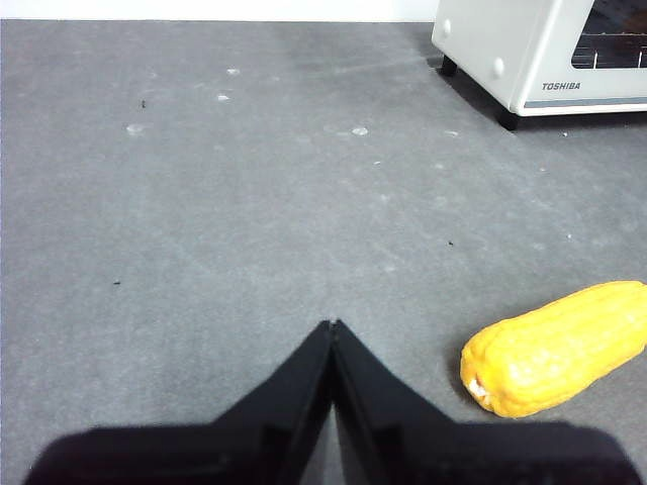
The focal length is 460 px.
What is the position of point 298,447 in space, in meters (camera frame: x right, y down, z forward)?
(-0.006, 0.035, 0.079)

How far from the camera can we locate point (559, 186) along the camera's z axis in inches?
15.54

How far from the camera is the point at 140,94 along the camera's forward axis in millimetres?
467

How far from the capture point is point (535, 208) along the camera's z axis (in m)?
0.37

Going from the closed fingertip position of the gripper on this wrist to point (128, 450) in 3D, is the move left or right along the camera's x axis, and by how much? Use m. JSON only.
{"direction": "left", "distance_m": 0.025}

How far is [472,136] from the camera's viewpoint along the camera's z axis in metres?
0.45

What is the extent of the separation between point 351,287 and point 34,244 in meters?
0.20

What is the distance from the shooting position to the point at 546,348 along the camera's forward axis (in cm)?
21.0

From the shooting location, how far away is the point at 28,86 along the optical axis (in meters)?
0.46

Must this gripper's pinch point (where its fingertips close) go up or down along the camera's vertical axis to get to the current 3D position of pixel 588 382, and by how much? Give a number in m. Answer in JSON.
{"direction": "down", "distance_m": 0.036}

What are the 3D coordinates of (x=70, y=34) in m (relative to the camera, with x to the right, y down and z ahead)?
(-0.329, -0.263, 0.580)

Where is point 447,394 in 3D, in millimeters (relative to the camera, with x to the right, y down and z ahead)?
(59, 77, 233)

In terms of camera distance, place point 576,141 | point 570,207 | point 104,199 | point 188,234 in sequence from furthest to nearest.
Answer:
1. point 576,141
2. point 570,207
3. point 104,199
4. point 188,234

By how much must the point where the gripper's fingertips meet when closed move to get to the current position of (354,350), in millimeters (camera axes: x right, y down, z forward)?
(4, -4, -15)

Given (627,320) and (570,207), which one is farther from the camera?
(570,207)

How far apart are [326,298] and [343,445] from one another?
0.550 feet

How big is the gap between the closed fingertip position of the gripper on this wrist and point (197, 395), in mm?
128

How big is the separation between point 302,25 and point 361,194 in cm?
43.6

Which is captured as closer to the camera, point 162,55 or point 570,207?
point 570,207

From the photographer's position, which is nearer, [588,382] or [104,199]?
[588,382]

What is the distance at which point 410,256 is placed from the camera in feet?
1.03

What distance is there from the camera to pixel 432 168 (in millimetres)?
402

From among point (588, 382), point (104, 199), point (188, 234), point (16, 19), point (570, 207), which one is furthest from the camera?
point (16, 19)

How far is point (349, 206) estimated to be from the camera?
13.84 inches

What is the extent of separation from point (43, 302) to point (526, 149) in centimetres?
41.0

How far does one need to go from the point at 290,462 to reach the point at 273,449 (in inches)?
0.52

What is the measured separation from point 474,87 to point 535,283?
33.0cm
